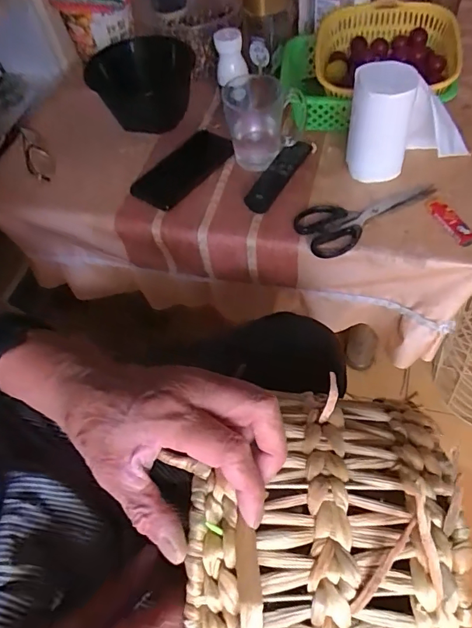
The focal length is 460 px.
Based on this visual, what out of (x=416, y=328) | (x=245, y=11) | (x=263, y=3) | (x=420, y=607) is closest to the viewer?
(x=420, y=607)

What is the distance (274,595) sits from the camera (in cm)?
25.2

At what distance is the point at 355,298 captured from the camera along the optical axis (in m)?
0.633

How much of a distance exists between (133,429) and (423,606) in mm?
199

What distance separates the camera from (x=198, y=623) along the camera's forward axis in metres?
0.247

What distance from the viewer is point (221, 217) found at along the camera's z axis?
0.635 meters

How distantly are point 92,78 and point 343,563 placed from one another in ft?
2.370

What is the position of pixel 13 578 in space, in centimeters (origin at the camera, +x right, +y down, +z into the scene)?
(-15.2, 18.2, 31.0)

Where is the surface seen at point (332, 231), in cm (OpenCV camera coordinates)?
(12.6, -10.5, 58.9)

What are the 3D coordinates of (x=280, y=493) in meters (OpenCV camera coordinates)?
(0.029, 0.114, 0.279)

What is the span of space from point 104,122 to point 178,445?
0.694 meters

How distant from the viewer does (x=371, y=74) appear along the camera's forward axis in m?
0.570

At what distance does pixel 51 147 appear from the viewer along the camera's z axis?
764mm

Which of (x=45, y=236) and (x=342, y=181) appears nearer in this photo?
(x=342, y=181)

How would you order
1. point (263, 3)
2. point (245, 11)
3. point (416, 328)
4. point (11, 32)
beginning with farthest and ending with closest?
point (11, 32)
point (245, 11)
point (263, 3)
point (416, 328)

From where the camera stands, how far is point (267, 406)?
0.259 metres

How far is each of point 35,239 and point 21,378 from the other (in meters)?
0.467

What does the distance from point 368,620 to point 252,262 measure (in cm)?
45.9

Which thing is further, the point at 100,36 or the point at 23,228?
the point at 100,36

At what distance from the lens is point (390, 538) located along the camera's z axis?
0.265m

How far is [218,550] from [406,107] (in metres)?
0.517

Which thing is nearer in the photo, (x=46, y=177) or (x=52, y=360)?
(x=52, y=360)

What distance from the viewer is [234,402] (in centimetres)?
26.4
